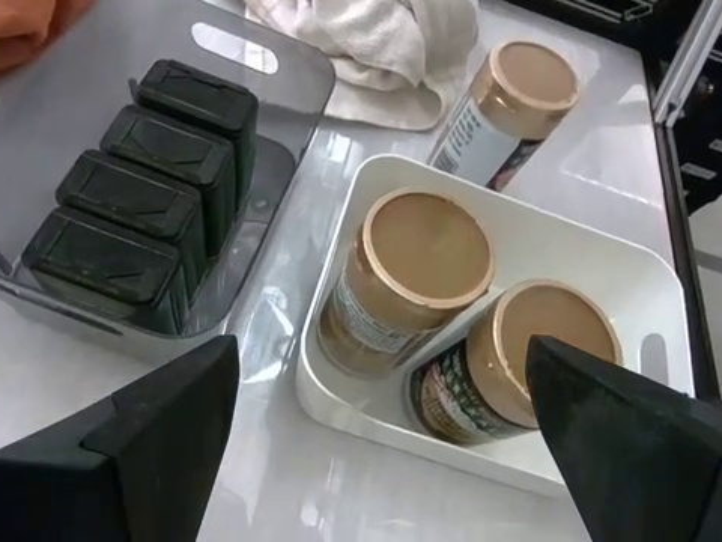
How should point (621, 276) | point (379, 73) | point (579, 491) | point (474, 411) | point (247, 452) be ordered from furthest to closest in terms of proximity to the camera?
point (379, 73)
point (621, 276)
point (247, 452)
point (474, 411)
point (579, 491)

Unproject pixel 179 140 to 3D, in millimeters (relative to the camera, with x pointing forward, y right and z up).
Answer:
(229, -87, 62)

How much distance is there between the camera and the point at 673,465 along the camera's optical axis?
2.66 inches

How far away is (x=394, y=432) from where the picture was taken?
232mm

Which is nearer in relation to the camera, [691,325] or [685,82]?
[691,325]

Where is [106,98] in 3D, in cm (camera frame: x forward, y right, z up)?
(30.4, -16.3, 11.0)

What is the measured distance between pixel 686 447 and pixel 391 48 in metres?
0.347

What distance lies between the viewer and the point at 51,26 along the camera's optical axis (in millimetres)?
341

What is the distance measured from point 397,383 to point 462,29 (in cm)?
27.3

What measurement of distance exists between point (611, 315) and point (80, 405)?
12.40 inches

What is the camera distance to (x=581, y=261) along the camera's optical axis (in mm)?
304

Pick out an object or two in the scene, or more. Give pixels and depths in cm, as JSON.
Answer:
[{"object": "dark tins", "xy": [146, 187], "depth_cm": 21.4}, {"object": "white tray", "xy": [641, 322], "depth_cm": 29.2}]

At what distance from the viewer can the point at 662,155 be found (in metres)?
0.467

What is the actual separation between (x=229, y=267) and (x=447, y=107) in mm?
223

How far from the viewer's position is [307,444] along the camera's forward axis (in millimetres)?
265

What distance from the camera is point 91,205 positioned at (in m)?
0.204

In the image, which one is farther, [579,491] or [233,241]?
[233,241]

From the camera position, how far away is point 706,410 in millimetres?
73
